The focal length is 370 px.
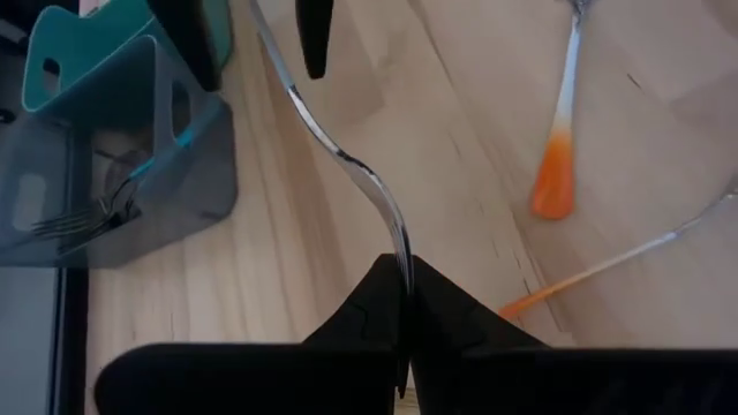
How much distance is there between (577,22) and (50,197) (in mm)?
461

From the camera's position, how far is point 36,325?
13.81 inches

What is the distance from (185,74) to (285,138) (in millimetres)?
93

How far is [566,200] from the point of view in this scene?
7.92 inches

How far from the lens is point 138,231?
294 mm

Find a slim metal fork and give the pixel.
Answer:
[346,156]

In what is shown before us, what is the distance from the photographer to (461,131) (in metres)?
0.239

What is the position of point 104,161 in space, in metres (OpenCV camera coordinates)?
(-0.290, -0.053, 0.401)

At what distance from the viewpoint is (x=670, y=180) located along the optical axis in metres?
0.185

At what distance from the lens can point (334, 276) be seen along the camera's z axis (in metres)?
0.251

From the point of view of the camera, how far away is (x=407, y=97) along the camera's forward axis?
0.865 ft

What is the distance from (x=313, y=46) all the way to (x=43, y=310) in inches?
16.29

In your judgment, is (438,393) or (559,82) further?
(559,82)

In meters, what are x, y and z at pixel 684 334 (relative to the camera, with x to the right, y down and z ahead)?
(0.142, 0.056, 0.167)

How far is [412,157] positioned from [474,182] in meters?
0.046

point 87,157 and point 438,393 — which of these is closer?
point 438,393

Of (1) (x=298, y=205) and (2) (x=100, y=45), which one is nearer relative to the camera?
(1) (x=298, y=205)

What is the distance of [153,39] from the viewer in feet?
0.956
